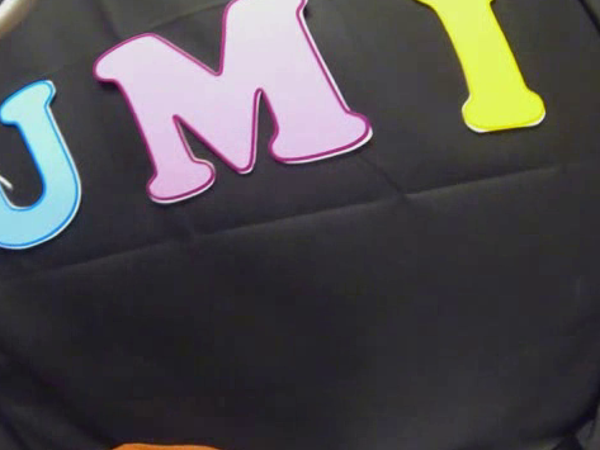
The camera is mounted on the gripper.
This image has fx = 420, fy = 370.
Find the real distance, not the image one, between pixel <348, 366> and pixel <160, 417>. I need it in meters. 0.414 m
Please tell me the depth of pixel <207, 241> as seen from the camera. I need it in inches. 24.4 in
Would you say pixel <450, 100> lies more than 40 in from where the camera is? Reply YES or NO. NO
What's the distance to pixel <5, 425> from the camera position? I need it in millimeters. 757 mm
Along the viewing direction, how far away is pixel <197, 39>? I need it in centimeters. 53.7 cm
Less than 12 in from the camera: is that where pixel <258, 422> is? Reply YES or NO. NO
